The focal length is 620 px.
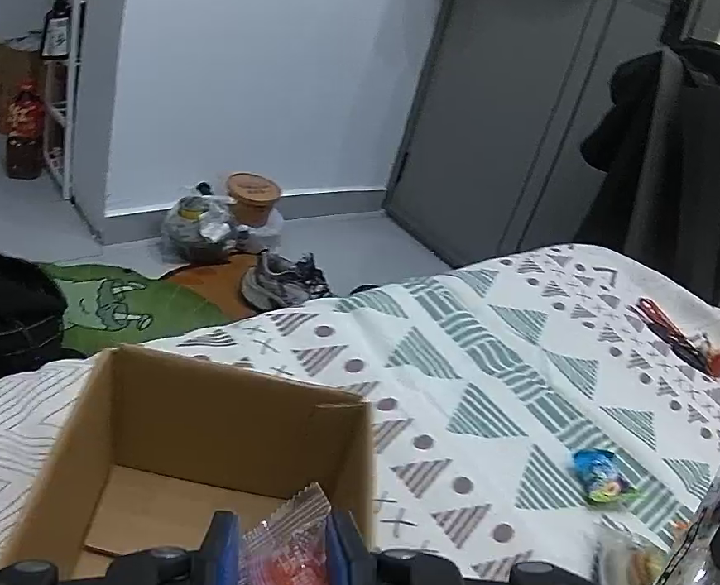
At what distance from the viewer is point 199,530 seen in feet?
1.099

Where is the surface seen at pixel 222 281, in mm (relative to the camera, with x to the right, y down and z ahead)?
(-305, -27, 1352)

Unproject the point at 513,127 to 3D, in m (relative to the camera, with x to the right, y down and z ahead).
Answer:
(0.410, -0.443, 1.561)

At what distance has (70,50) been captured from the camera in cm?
132.6

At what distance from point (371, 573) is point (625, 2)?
4.935 ft

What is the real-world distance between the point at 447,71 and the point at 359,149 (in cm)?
34.7

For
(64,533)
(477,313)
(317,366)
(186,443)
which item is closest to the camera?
(64,533)

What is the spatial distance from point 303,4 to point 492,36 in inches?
20.49

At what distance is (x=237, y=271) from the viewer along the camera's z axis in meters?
1.404

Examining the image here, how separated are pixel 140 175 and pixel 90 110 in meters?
0.206

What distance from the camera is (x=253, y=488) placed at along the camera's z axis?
14.46 inches

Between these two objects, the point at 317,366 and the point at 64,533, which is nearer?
the point at 64,533

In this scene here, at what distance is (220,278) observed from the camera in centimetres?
135.9

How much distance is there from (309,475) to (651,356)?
0.486 meters

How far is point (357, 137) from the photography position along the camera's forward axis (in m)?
1.737

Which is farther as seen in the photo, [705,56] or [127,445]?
[705,56]

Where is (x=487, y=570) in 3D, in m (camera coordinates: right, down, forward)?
(0.087, 0.178, 0.368)

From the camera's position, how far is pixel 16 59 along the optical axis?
156.4cm

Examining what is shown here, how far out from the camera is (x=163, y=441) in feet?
1.152

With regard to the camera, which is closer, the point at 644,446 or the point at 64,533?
the point at 64,533

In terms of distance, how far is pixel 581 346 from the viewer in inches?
25.20

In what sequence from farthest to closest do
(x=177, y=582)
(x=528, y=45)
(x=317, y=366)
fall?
(x=528, y=45) → (x=317, y=366) → (x=177, y=582)

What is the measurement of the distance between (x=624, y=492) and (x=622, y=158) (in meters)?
0.752
